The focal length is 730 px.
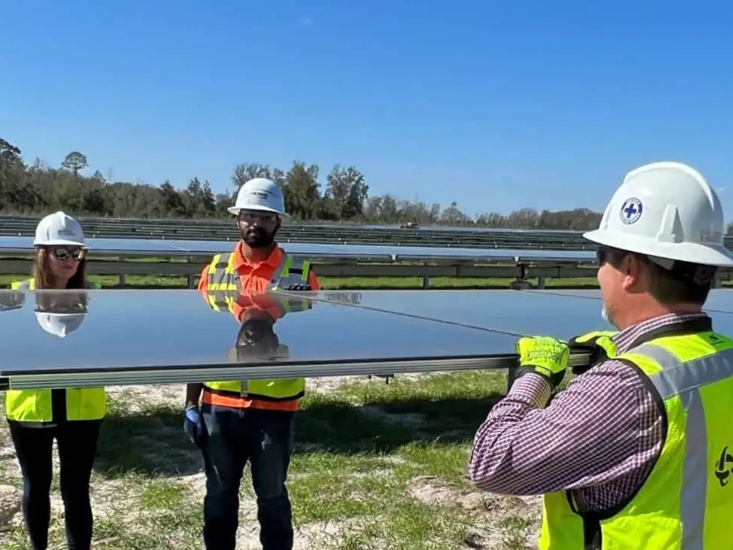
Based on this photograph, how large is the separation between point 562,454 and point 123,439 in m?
5.20

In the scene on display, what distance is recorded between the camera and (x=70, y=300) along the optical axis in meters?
3.57

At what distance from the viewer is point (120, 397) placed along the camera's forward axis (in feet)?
24.0

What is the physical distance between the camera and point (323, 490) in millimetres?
5007

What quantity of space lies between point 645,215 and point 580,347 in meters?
0.71

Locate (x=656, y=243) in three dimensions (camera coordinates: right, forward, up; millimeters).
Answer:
(655, 1633, 70)

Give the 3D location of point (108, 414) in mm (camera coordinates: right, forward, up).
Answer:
(-2368, 6680, -1278)

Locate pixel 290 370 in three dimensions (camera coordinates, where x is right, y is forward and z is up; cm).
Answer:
(-23, 216, -28)

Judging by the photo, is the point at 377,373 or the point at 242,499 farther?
the point at 242,499

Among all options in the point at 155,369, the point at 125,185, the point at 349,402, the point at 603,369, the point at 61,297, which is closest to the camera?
the point at 603,369

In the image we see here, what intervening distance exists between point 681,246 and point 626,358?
0.30 m

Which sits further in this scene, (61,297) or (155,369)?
(61,297)

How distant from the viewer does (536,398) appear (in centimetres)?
180

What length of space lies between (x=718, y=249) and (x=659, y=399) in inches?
17.7

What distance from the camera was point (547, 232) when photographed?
3753 cm

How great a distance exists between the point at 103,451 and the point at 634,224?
5.05 meters

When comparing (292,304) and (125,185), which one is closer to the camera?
(292,304)

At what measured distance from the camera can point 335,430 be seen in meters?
6.43

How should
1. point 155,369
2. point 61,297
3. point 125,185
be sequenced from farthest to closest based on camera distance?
point 125,185
point 61,297
point 155,369

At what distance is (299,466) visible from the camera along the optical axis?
5.48 m

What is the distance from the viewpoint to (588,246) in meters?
23.7

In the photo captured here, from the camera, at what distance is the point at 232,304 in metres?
3.57

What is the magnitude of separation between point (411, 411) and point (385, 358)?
512cm
